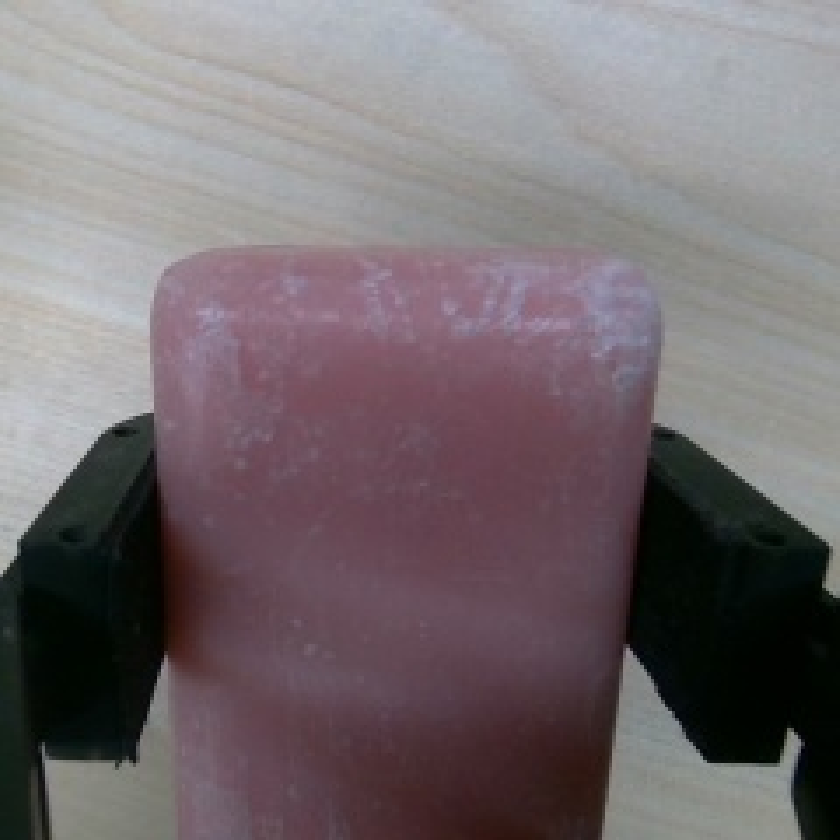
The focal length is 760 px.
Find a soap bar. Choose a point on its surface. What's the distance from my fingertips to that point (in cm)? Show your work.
Where the fingertips would meet: pixel (380, 463), depth ≈ 11.2 cm
Soap bar: pixel (407, 390), depth ≈ 7.2 cm
Ahead = object depth − fingertip depth = 7.2 − 11.2 = -4.0 cm
Right of the fingertips ≈ -0.1 cm
Down from the fingertips ≈ -0.9 cm
Total distance = √(ahead² + right² + down²) = √((-4.0)² + (-0.1)² + (-0.9)²) = 4.1 cm
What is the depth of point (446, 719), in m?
0.08
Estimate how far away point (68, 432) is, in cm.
14.8
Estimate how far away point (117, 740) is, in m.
0.07
